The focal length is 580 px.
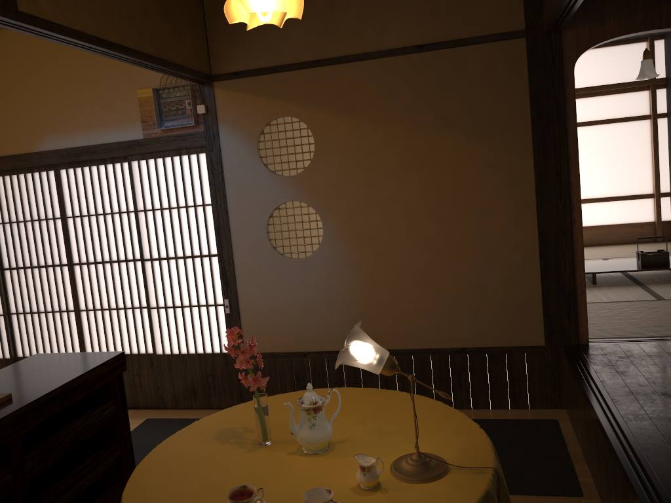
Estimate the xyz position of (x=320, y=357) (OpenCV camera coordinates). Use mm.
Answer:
(-107, 891, 4222)

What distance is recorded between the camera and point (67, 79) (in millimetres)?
4418

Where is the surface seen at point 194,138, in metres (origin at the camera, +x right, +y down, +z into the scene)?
(-1.03, -0.70, 4.24)

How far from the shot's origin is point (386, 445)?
2136mm

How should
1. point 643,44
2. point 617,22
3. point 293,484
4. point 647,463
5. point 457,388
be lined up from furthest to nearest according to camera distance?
point 643,44, point 457,388, point 617,22, point 647,463, point 293,484

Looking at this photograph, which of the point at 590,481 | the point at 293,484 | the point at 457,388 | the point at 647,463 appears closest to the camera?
the point at 293,484

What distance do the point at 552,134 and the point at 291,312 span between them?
2.15 meters

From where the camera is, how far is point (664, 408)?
2.78 metres

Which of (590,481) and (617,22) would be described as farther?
(617,22)

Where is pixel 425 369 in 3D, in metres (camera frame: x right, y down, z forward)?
(0.63, 0.94, 4.06)

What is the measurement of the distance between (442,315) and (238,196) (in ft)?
5.50

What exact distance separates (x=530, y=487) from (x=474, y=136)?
2.11m

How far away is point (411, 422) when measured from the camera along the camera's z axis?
2303 mm

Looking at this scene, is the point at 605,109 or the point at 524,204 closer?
the point at 524,204

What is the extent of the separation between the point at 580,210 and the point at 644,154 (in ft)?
29.1

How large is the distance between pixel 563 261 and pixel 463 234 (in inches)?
25.9

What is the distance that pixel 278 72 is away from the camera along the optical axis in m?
4.04

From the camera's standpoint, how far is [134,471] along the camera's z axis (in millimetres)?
2120

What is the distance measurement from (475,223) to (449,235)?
0.19 meters

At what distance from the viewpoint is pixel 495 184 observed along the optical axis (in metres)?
3.81

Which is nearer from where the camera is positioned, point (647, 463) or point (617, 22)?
point (647, 463)

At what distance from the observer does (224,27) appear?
4096 millimetres

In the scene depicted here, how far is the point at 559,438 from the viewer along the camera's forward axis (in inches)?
137
